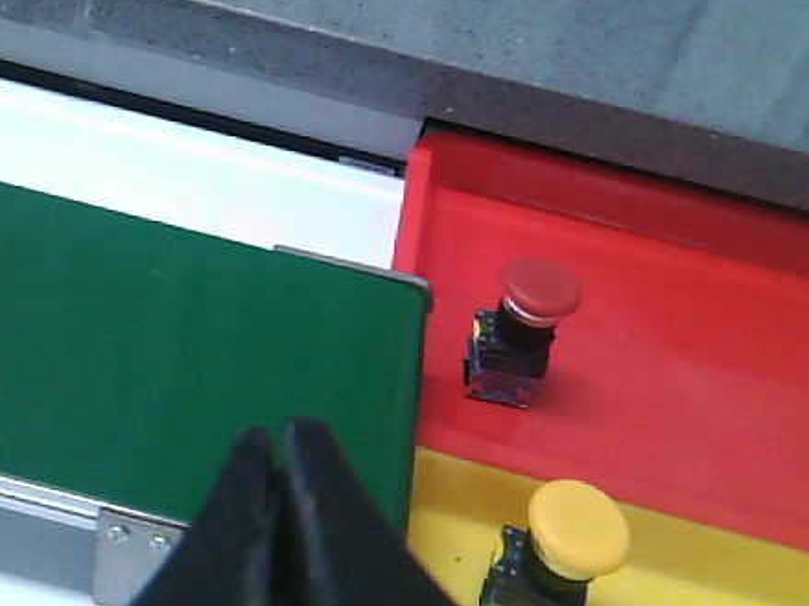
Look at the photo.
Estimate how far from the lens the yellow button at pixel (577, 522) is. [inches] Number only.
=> 13.4
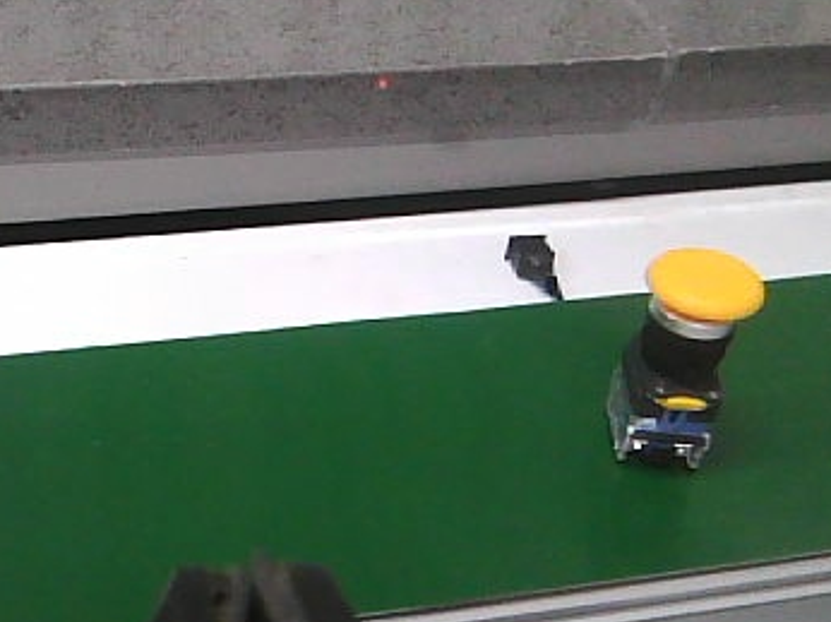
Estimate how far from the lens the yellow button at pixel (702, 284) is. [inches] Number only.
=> 15.7
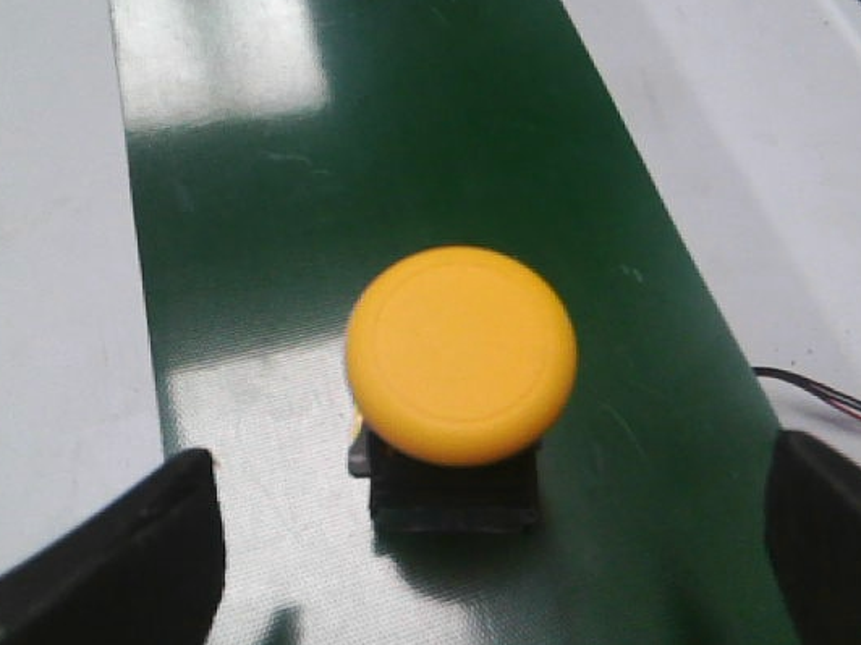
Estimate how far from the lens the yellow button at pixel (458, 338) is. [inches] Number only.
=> 4.8
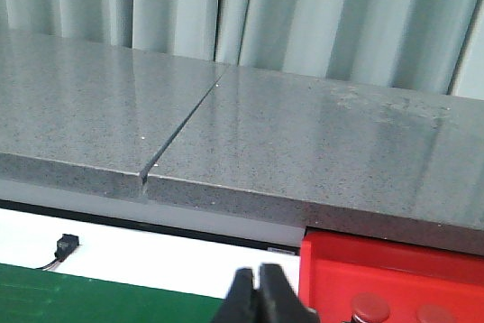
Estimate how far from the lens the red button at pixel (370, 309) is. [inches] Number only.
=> 16.9
